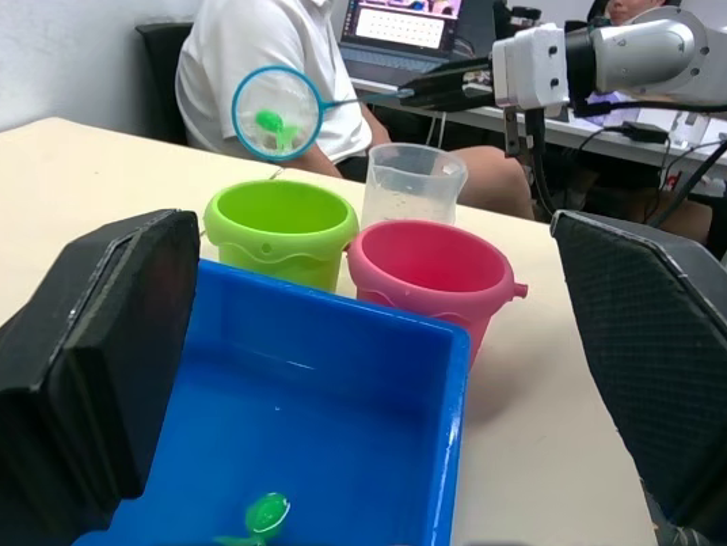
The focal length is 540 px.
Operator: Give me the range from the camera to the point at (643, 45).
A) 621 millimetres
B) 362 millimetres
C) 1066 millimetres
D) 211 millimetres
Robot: B)
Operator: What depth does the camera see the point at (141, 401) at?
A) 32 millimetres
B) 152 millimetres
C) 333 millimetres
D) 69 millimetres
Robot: D)
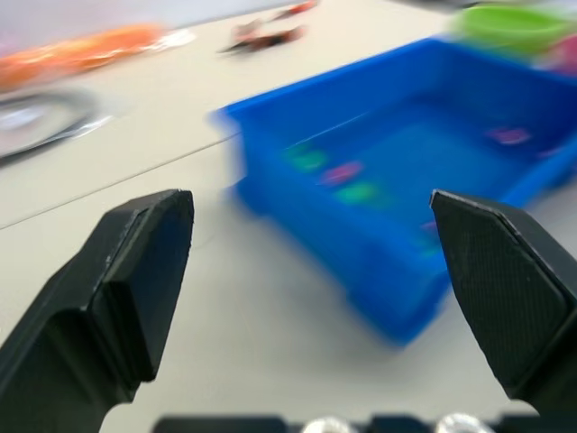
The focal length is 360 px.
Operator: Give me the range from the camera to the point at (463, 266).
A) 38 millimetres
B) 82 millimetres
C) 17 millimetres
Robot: B)
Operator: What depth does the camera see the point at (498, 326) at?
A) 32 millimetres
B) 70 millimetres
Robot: B)
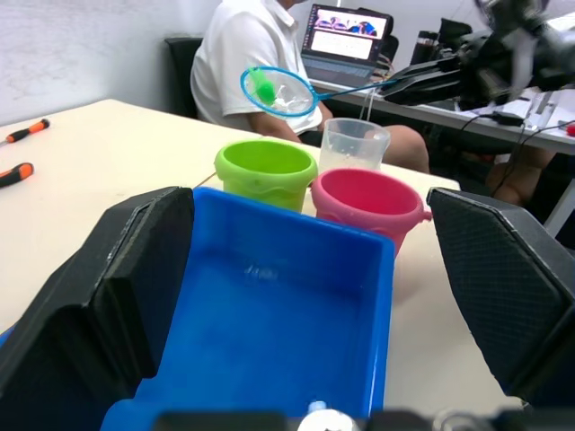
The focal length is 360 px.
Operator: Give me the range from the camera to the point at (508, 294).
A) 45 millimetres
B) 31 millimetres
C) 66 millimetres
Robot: C)
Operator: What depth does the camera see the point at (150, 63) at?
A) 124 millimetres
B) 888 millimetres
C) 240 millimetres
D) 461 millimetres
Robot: B)
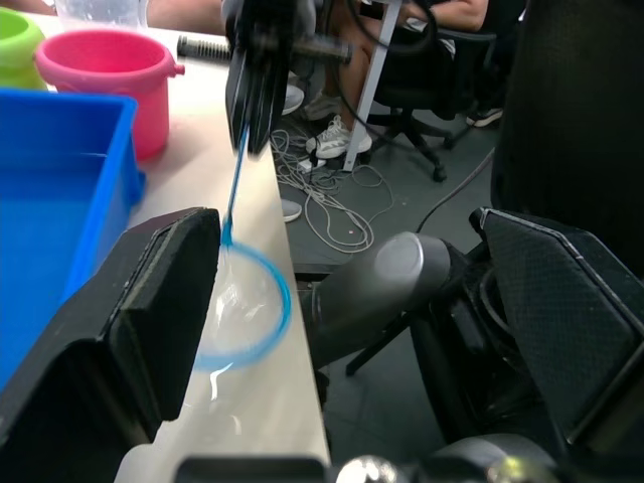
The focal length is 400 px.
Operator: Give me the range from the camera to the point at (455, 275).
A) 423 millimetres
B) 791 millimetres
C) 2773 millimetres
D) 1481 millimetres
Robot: A)
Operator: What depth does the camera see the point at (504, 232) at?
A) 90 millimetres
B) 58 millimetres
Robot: A)
